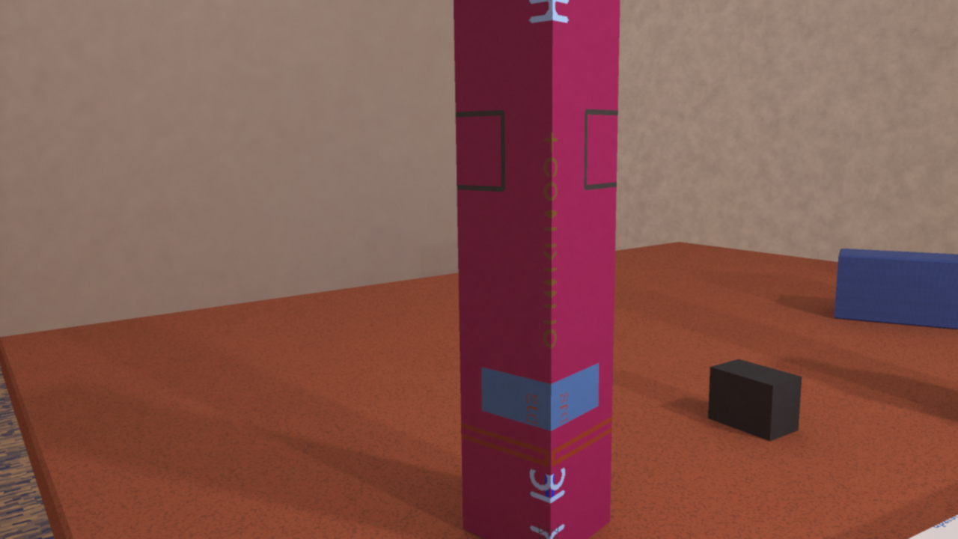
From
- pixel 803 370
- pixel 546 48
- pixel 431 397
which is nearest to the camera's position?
pixel 546 48

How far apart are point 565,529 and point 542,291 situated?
0.088 metres

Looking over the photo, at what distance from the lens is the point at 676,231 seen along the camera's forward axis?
3712 mm

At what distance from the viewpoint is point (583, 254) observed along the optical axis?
252mm

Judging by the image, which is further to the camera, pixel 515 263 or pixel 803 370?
pixel 803 370

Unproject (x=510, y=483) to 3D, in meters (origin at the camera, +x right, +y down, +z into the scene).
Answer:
(0.011, 0.076, 0.264)

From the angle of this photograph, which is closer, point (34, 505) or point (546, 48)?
point (546, 48)

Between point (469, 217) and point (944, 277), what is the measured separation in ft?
1.541

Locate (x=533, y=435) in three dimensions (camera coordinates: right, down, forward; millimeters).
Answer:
(19, 57, 254)

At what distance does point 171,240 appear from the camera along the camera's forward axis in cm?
305.7

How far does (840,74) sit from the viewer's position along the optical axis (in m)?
2.989

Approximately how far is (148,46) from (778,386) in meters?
3.079

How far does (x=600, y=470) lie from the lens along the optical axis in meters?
0.277

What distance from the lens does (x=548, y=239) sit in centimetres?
23.8

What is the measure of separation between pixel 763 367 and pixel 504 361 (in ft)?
0.625

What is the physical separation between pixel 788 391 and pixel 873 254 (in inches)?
11.46

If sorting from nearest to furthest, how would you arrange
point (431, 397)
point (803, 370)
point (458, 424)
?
point (458, 424)
point (431, 397)
point (803, 370)

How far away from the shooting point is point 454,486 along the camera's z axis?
32.0cm

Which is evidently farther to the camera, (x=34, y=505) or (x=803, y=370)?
(x=34, y=505)

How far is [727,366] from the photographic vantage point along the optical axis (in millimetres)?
388

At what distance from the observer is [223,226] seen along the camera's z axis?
3.185 meters

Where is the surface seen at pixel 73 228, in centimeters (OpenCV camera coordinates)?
(-155.4, -15.6, 282.7)

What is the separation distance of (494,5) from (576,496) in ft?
0.565
